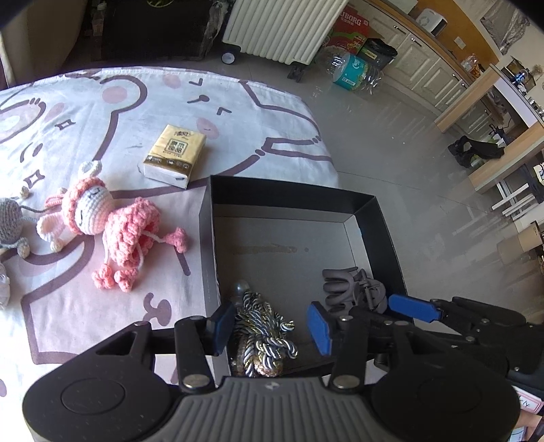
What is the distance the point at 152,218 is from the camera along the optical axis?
8.09 inches

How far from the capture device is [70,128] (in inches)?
9.41

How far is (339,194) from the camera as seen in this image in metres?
0.273

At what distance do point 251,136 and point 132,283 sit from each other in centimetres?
26.1

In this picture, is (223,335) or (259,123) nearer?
(223,335)

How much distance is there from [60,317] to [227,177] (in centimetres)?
20.5

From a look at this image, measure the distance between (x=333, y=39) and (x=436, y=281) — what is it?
3.761 ft

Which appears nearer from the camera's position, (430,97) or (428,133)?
(428,133)

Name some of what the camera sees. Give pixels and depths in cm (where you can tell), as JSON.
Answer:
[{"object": "black box", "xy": [289, 196], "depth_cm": 25.8}, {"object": "pink crochet doll", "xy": [112, 224], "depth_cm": 18.7}, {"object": "braided rope knot", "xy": [262, 337]}, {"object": "cartoon-print sheet", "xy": [85, 112], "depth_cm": 25.7}]

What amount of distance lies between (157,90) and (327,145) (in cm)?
52.5

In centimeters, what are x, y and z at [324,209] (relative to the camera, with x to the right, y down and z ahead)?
(6.4, -4.6, 29.7)

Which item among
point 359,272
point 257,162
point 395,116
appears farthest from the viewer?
point 395,116

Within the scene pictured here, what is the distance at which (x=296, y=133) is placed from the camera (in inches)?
15.33

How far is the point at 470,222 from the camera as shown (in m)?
0.975

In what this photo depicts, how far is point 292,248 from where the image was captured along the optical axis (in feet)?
0.946

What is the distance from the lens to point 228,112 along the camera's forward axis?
0.353 meters

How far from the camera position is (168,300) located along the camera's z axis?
0.711ft

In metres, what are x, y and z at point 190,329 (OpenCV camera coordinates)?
(-0.031, 0.031, 0.091)
